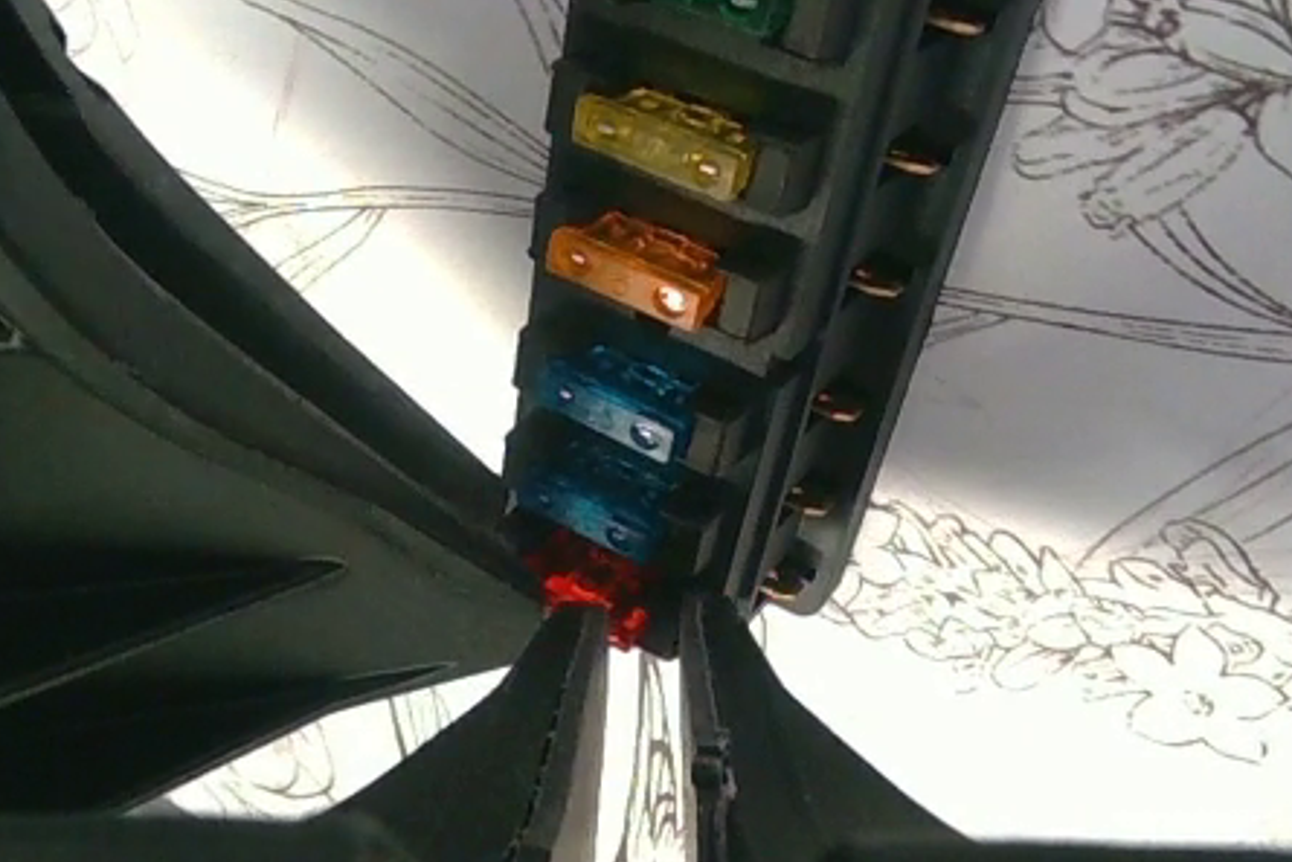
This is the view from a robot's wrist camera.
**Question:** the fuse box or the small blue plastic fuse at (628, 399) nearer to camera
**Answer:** the fuse box

